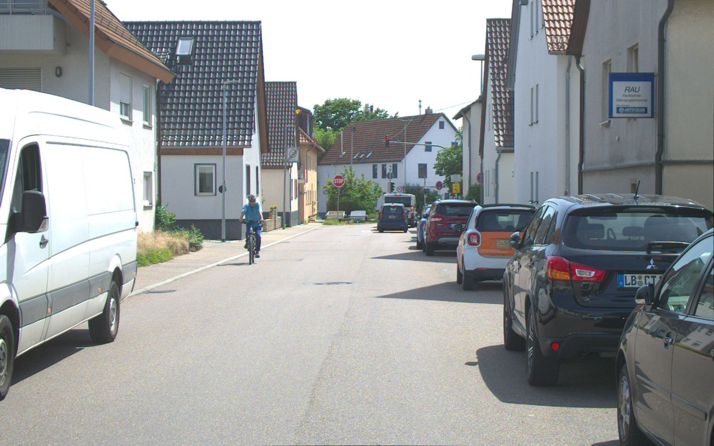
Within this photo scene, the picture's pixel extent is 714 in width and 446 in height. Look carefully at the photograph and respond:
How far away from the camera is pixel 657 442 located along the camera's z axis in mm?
7215

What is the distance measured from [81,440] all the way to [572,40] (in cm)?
2883

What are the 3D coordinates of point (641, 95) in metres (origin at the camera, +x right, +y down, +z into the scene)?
(5.04, -2.14, 22.35)

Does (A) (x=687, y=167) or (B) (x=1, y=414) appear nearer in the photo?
(B) (x=1, y=414)

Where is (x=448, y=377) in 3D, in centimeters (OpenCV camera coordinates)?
(82, 139, 1121)

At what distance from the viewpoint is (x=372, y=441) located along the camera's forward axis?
320 inches

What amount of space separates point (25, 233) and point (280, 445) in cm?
339

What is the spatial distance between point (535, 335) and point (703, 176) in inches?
437

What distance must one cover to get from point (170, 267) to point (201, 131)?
24.3 m

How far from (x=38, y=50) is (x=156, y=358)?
21588 mm

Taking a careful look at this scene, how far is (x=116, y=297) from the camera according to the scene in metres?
13.9

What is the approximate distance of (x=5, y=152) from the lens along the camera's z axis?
34.6ft

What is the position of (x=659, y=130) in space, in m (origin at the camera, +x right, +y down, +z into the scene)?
(5.54, -1.59, 23.14)

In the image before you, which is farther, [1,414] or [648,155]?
[648,155]

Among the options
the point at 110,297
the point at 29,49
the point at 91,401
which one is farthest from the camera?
the point at 29,49

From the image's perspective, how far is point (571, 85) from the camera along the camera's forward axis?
35819 mm

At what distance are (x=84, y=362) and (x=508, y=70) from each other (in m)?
43.5

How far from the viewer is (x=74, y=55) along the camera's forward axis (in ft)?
111

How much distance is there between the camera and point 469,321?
1662 centimetres

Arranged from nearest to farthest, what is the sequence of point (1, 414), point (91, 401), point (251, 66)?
point (1, 414) → point (91, 401) → point (251, 66)

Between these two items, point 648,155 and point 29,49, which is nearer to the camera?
point 648,155

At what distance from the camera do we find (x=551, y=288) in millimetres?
9984

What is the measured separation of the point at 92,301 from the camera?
12549mm
